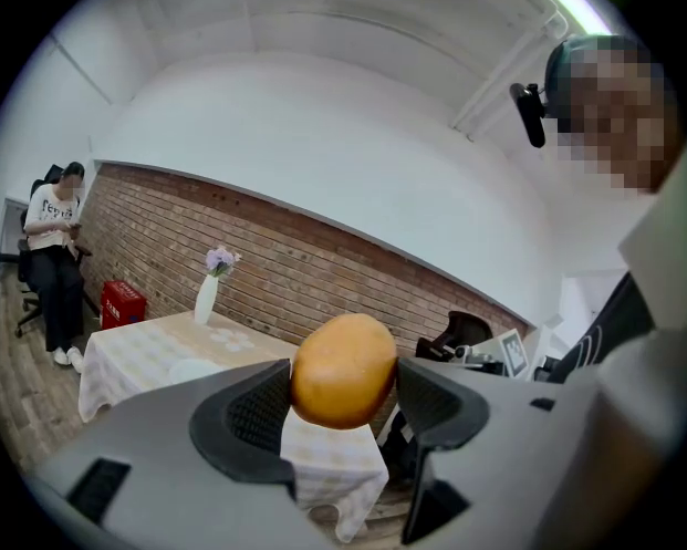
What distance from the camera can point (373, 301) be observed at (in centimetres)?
101.4

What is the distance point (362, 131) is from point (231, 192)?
0.94 metres

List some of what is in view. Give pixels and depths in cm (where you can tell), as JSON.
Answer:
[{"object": "food", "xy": [343, 369], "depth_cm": 9.8}, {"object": "seated person", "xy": [51, 272]}]

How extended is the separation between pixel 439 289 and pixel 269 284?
1.13 m

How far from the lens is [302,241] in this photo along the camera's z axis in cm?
96.4

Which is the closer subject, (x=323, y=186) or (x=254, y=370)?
(x=254, y=370)

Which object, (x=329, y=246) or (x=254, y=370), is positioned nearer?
(x=254, y=370)

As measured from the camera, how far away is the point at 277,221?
0.95 metres

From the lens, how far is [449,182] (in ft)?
3.28

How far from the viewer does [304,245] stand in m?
0.96

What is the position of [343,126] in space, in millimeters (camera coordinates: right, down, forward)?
(-2, -977, 890)

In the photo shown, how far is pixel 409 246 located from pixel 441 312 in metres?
0.57

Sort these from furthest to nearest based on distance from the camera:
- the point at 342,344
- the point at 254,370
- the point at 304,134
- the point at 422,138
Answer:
the point at 422,138 > the point at 304,134 > the point at 342,344 > the point at 254,370

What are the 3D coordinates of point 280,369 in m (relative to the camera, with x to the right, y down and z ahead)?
(-0.040, 0.060, 0.094)

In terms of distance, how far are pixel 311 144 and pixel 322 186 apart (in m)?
0.31

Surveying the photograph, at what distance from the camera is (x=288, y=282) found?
0.94 m

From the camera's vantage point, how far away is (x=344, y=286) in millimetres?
991

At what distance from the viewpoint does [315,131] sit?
0.86 meters
